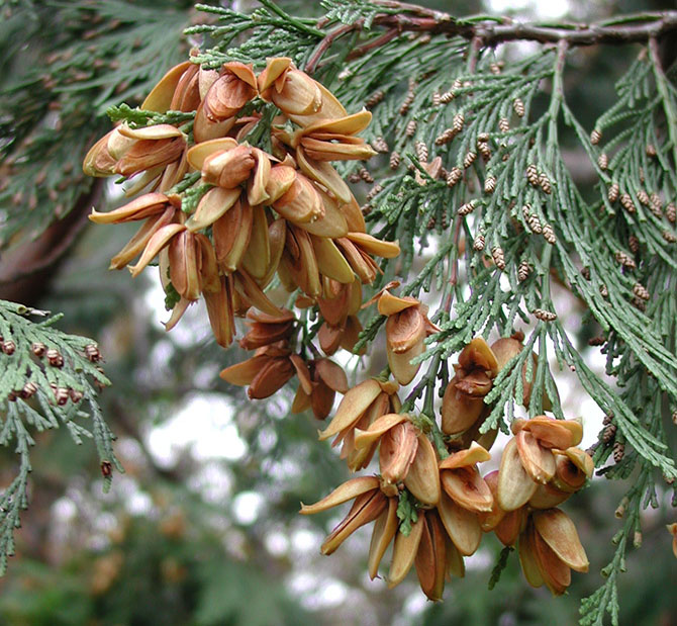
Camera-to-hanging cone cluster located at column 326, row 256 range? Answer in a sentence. The hanging cone cluster located at column 326, row 256 sits about 0.320 meters away.
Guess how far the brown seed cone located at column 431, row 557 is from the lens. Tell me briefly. 0.316 meters, roughly.
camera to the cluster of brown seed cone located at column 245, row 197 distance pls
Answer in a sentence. The depth is 0.305 meters.
